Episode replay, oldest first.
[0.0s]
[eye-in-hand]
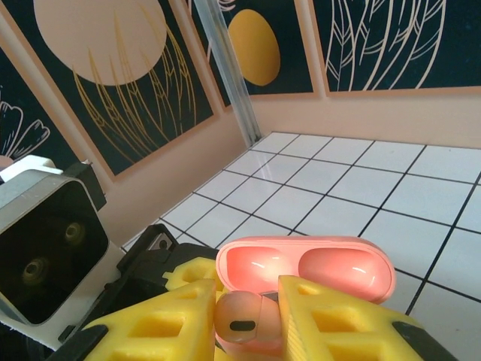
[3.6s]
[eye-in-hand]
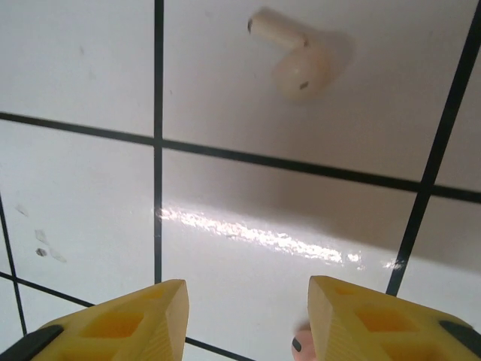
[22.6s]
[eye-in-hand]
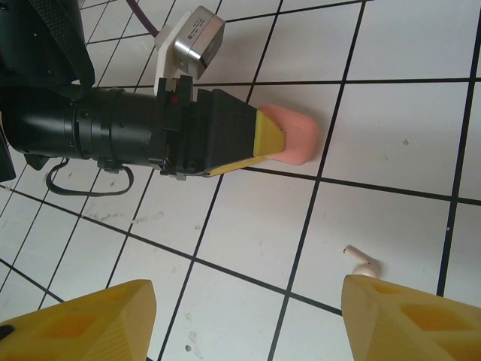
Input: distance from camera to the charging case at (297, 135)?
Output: 25.0 cm
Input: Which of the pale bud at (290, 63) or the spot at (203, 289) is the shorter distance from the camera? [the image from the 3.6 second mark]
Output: the pale bud at (290, 63)
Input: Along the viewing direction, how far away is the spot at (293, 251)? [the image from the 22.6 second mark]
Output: 24.9 cm
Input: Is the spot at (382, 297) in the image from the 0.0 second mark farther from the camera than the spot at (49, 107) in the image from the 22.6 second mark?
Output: no
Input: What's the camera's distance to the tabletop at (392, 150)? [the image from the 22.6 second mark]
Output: 24.1 cm
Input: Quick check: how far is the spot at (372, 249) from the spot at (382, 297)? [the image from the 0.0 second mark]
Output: 1.5 cm
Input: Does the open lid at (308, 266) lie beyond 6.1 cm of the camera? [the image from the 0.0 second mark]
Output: yes
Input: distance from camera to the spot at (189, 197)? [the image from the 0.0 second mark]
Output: 70.3 cm
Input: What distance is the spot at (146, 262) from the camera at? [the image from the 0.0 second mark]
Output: 14.5 cm
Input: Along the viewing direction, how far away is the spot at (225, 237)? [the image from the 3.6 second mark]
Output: 12.6 cm
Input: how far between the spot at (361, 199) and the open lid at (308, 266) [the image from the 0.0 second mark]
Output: 43.9 cm
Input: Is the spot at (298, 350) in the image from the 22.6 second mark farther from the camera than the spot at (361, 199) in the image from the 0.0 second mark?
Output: no
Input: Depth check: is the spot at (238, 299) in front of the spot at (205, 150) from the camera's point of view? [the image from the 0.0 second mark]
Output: yes
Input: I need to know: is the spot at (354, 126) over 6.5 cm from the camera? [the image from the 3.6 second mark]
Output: yes
